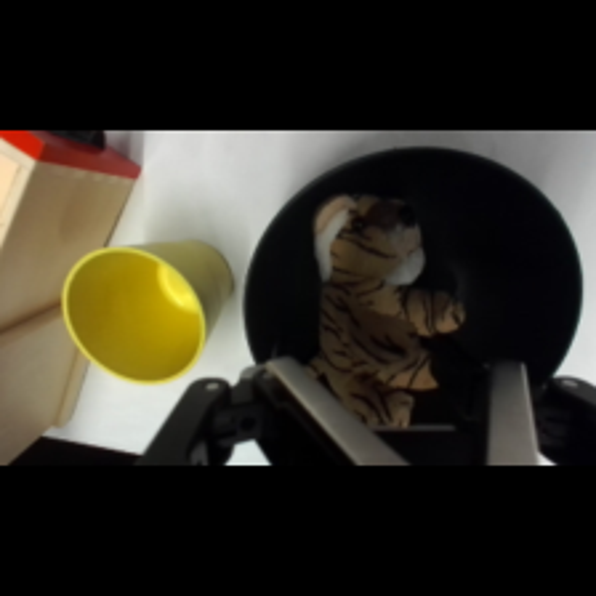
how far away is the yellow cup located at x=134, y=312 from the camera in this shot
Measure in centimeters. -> about 22 cm
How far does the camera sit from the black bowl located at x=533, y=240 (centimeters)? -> about 17 cm
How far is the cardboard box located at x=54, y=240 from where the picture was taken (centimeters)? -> about 19 cm
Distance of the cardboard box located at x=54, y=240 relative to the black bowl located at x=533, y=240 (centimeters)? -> about 27 cm
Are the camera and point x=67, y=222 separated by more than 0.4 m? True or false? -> false
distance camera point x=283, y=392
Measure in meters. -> about 0.10 m
